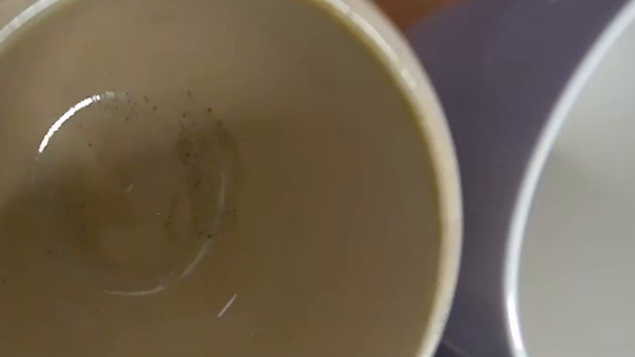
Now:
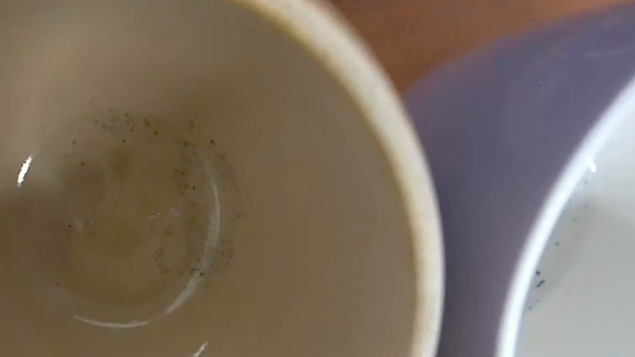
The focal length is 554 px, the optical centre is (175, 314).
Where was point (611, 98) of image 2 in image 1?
[615, 15]
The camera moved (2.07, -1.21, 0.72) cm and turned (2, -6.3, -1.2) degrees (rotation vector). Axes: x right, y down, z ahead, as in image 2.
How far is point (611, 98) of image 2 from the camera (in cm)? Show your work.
In image 1: (615, 15)
Lens distortion: small, but non-square pixels can throw off triangulation
Depth by eye ≈ 6.8 cm
